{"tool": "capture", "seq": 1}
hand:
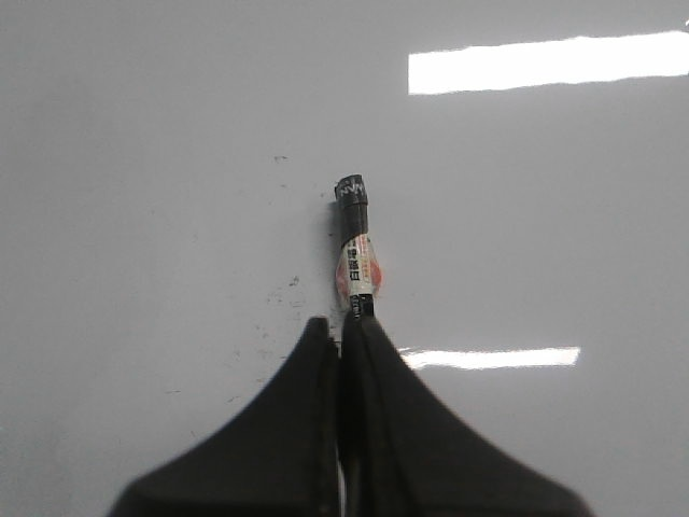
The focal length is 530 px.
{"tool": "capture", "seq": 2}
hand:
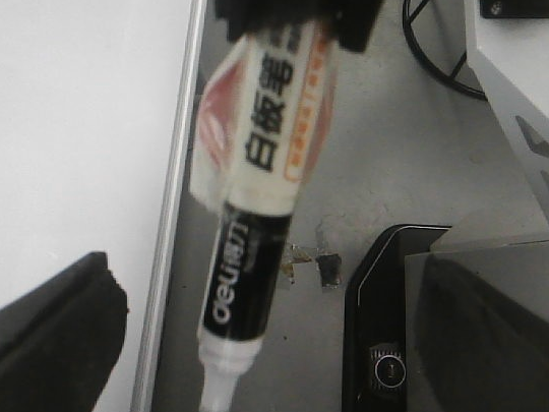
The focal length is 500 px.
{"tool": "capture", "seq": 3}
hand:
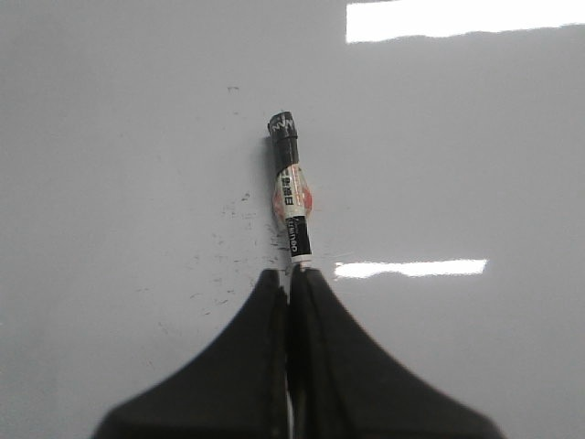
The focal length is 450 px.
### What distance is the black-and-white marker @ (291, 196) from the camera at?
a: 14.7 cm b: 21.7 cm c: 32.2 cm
c: 32.2 cm

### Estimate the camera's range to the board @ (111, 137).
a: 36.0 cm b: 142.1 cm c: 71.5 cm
a: 36.0 cm

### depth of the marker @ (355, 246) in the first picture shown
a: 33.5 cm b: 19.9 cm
a: 33.5 cm

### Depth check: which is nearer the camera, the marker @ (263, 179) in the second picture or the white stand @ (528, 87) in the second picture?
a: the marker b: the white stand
a: the marker

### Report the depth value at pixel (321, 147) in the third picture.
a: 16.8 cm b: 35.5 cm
b: 35.5 cm

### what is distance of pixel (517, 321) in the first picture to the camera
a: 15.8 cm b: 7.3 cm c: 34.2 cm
c: 34.2 cm

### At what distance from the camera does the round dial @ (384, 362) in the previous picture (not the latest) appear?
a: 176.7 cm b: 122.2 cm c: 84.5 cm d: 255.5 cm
c: 84.5 cm

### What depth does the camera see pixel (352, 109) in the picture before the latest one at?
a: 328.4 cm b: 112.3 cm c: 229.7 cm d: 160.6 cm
b: 112.3 cm

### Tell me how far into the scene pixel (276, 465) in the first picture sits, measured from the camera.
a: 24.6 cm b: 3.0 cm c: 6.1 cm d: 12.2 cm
c: 6.1 cm

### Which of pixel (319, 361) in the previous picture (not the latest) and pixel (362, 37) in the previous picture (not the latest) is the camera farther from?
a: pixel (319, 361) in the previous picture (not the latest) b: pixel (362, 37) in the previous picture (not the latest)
a: pixel (319, 361) in the previous picture (not the latest)

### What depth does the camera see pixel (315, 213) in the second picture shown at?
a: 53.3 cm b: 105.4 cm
b: 105.4 cm

